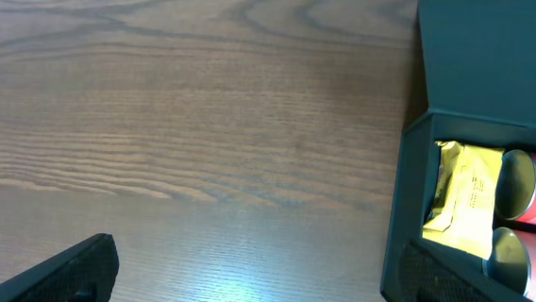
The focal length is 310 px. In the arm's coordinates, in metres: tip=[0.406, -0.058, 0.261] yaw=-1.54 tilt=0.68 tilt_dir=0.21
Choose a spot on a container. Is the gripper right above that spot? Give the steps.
Container: at (524, 204)
Where the gripper would land: (287, 221)
Error right in the picture: about 0.214 m
Error up in the picture: about 0.018 m
Picture right, in the arm's axes = (cos(yaw), sin(yaw)) = (cos(-1.54), sin(-1.54)) = (0.031, -1.000)
Picture up, in the arm's axes = (-sin(yaw), cos(yaw)) = (1.000, 0.031)
Move = error right * picture right + error up * picture up = 0.214 * (0.031, -1.000) + 0.018 * (1.000, 0.031) = (0.025, -0.213) m
New position = tip + move = (0.406, -0.058) + (0.025, -0.213) = (0.431, -0.271) m
Distance to move = sqrt(0.025^2 + (-0.213)^2) = 0.214 m
Lined up (within 0.02 m)? 0.214 >= 0.02, so no
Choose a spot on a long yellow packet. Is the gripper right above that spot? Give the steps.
Long yellow packet: at (457, 227)
Where the gripper would land: (287, 221)
Error right in the picture: about 0.169 m
Error up in the picture: about -0.004 m
Picture right, in the arm's axes = (cos(yaw), sin(yaw)) = (cos(-1.54), sin(-1.54)) = (0.031, -1.000)
Picture up, in the arm's axes = (-sin(yaw), cos(yaw)) = (1.000, 0.031)
Move = error right * picture right + error up * picture up = 0.169 * (0.031, -1.000) + (-0.004) * (1.000, 0.031) = (0.001, -0.169) m
New position = tip + move = (0.406, -0.058) + (0.001, -0.169) = (0.407, -0.227) m
Distance to move = sqrt(0.001^2 + (-0.169)^2) = 0.169 m
Lined up (within 0.02 m)? 0.169 >= 0.02, so no
